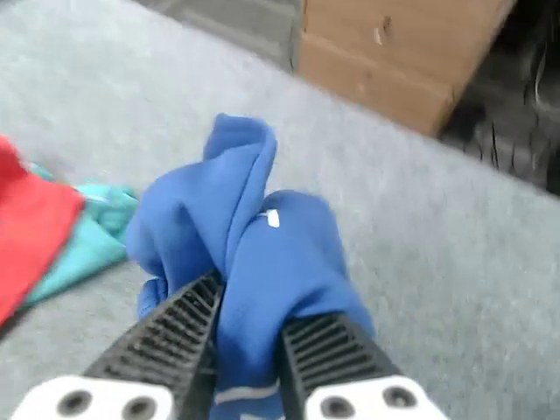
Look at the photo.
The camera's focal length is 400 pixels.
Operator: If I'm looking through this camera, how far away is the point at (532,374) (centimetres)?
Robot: 30.7 centimetres or so.
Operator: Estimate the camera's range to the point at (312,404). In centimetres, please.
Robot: Estimated at 7.3 centimetres.
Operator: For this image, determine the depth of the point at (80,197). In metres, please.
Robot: Depth: 0.362 metres.
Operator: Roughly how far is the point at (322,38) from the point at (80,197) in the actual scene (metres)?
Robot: That's roughly 1.008 metres.
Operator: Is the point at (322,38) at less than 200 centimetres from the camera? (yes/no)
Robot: yes
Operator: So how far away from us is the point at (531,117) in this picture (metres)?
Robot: It's about 1.288 metres away.
